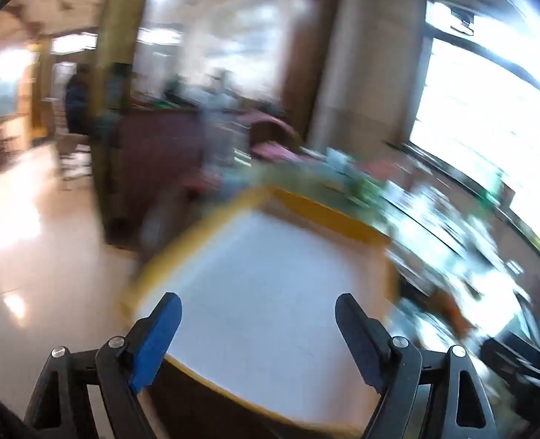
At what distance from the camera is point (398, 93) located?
4.600 feet

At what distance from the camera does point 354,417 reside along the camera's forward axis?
128 millimetres

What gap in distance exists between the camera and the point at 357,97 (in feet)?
5.52

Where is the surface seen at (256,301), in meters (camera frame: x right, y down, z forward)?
(-0.013, 0.084, 0.222)

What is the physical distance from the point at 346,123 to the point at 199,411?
2104mm

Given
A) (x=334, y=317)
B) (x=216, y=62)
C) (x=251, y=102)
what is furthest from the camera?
(x=251, y=102)

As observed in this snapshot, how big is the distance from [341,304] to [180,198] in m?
0.39

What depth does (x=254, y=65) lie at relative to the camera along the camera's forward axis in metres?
1.37

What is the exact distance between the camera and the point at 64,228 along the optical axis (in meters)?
1.14

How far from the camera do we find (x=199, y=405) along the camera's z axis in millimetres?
141

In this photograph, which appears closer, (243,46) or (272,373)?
(272,373)

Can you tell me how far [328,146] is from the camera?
2006 millimetres

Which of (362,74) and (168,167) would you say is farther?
(362,74)

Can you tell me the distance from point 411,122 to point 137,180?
1.92 m

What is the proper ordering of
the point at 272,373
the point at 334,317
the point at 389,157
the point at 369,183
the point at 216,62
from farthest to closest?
the point at 389,157 → the point at 216,62 → the point at 369,183 → the point at 334,317 → the point at 272,373

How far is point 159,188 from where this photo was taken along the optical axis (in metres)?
1.22

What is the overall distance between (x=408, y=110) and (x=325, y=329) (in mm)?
1827

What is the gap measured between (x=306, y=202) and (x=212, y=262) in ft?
0.61

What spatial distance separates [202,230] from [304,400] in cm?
20.4

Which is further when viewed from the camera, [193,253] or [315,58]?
[315,58]

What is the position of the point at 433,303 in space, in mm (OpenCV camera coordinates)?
(240, 116, 251)

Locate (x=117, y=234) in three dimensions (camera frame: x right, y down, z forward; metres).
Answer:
(-0.945, 0.079, 1.191)

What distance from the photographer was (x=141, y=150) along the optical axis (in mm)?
1052
